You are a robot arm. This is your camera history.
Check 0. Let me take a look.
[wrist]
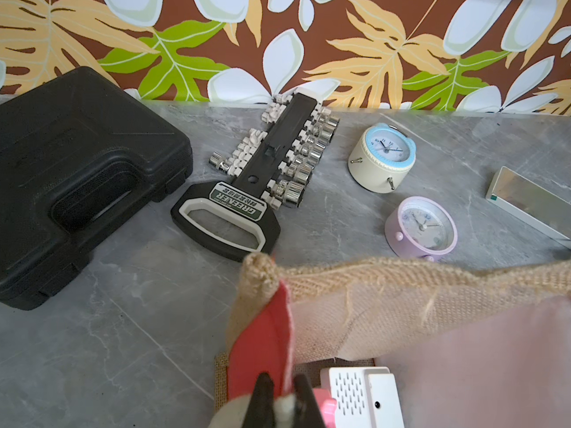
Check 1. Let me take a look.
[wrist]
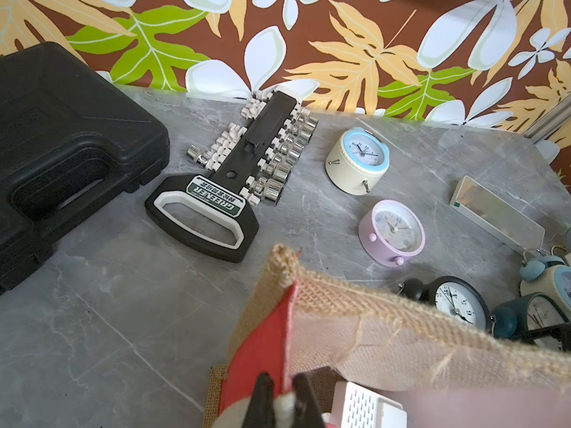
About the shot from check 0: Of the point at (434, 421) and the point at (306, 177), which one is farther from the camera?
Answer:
Farther: the point at (306, 177)
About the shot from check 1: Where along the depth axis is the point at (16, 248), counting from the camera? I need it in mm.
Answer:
Looks like 241 mm.
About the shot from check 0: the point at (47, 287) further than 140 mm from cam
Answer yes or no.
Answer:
yes
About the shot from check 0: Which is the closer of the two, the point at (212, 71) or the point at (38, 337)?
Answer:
The point at (38, 337) is closer to the camera.
